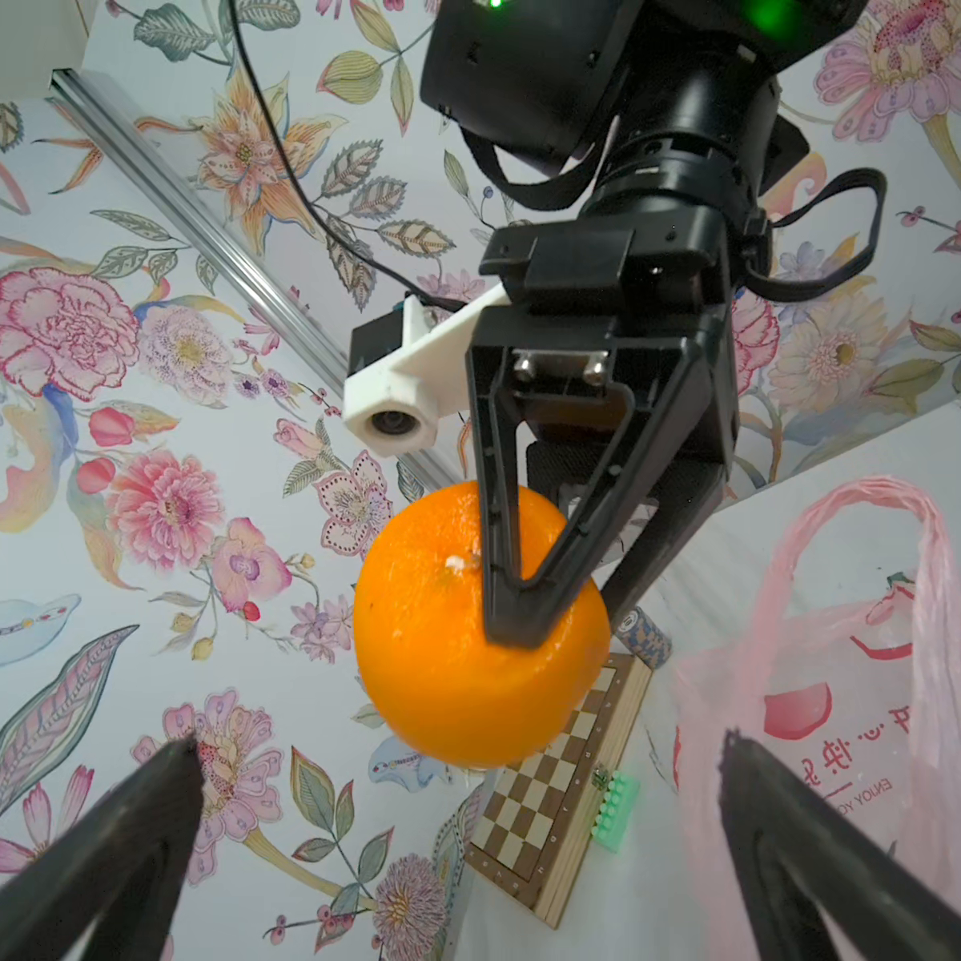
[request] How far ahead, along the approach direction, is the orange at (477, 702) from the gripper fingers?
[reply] Roughly 36 millimeters
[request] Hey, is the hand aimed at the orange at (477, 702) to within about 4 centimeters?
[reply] Yep
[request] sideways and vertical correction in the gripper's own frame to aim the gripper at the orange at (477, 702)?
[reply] Right by 4 millimeters; down by 25 millimeters
